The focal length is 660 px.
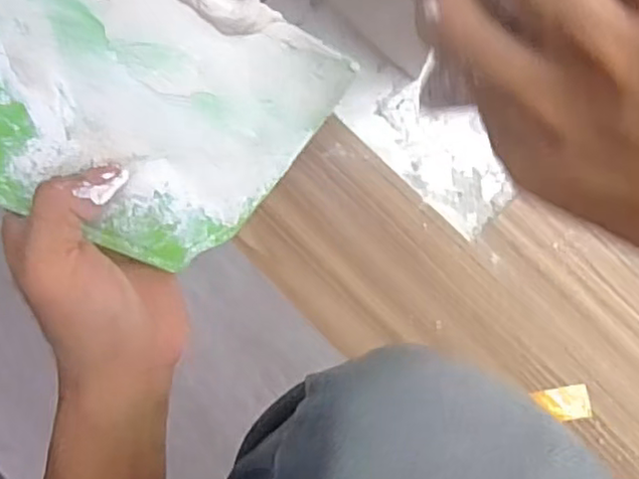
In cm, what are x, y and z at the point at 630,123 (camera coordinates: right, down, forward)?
(8.2, -3.1, 18.2)

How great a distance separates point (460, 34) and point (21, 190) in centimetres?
20.1

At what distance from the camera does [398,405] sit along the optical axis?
0.690ft

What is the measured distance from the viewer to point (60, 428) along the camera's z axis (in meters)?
0.291

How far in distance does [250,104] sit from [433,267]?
351 millimetres

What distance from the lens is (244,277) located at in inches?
24.08

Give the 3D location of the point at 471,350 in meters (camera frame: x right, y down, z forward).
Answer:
(0.132, 0.097, 0.604)

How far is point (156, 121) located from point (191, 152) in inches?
0.86

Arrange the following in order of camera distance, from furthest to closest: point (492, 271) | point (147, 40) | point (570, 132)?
point (492, 271)
point (147, 40)
point (570, 132)

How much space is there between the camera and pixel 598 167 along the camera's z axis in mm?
196

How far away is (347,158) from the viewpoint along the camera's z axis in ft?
2.018

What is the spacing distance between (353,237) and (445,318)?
0.356ft

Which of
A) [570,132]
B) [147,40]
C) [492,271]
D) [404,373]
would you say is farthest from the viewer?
[492,271]

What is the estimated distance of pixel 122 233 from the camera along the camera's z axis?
0.307 m

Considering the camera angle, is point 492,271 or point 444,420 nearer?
point 444,420

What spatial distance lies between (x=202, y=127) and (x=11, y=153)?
86mm

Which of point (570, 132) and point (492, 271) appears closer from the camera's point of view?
point (570, 132)

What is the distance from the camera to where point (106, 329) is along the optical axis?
27.5 cm

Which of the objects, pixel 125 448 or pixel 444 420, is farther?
pixel 125 448

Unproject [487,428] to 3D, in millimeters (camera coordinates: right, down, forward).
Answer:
(48, 54, 199)

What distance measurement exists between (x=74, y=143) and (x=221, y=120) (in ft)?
0.219

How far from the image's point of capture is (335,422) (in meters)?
0.214

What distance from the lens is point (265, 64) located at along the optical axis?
0.960ft
